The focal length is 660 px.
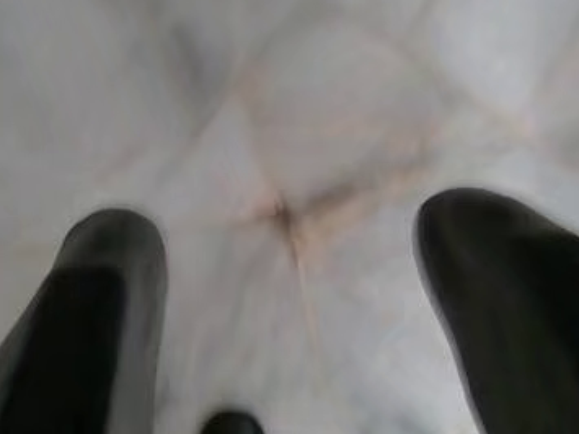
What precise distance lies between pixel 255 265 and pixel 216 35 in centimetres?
24.4

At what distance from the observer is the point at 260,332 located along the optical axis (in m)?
0.646

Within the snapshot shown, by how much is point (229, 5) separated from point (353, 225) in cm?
26.7

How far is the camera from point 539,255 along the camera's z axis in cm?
7.9

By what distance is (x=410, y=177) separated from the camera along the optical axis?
0.677m

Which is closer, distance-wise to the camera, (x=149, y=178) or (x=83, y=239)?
(x=83, y=239)

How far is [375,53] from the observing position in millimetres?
693

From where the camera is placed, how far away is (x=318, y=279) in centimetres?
65.7

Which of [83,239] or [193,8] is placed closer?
[83,239]

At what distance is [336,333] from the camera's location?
2.139 ft

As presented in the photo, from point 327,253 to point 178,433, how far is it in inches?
8.84

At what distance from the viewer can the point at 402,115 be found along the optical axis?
0.685 metres

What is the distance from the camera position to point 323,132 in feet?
2.221

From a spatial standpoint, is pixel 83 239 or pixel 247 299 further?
pixel 247 299

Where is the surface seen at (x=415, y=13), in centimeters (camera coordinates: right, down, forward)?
(13.0, -21.2, 70.3)

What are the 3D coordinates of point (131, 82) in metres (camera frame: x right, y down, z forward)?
(-0.165, -0.140, 0.674)

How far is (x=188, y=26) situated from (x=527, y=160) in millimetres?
372

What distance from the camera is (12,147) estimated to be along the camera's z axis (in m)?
0.663

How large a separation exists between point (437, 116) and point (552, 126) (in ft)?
0.377

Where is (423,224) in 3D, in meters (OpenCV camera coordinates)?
(0.021, 0.001, 0.106)

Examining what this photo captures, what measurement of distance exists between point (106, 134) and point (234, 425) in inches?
12.35
